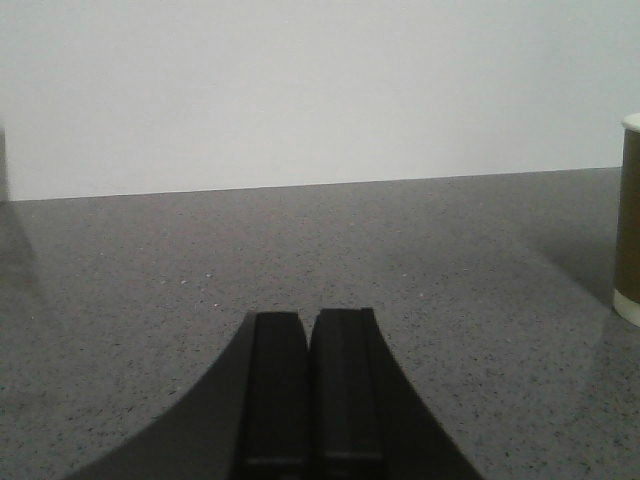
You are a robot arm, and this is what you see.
Let me know the depth of the point at [112, 401]. Use a full sentence.
The distance from the camera to the point at [112, 401] is 28.2 centimeters.
what is distance of the point at [434, 178] to the camera
Use a full sentence.
The camera sees the point at [434, 178] at a depth of 67.6 centimeters.
Is the point at [622, 423] less than 10 centimeters out from the lens?
No
Distance of the point at [381, 27] from camera < 100 centimeters?
Yes
depth from camera for the point at [376, 137]
Use a full sentence.
The camera's distance to the point at [376, 137] comes out to 66.7 centimeters.
Could you estimate how far the point at [169, 158] is from the camera? Use a full sentence.
Seen from the camera, the point at [169, 158] lies at a depth of 66.2 centimeters.
